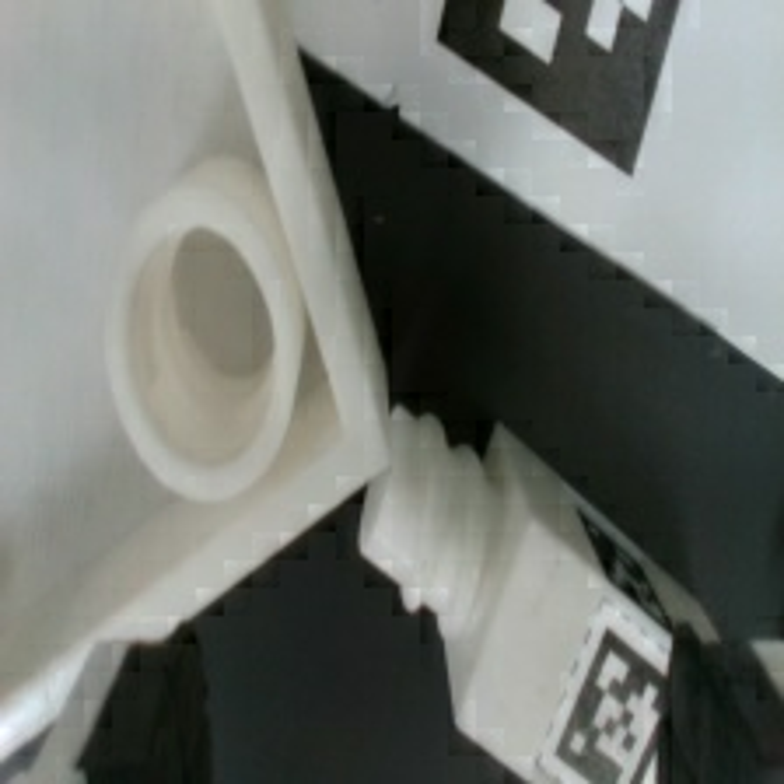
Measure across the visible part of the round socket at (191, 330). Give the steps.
Physical span ~ 3.4 cm
Edges: (106, 330), (302, 330)
Span in pixels = 302 - 106 = 196 px
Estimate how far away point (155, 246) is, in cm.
9.8
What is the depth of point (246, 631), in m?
0.145
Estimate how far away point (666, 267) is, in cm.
13.2
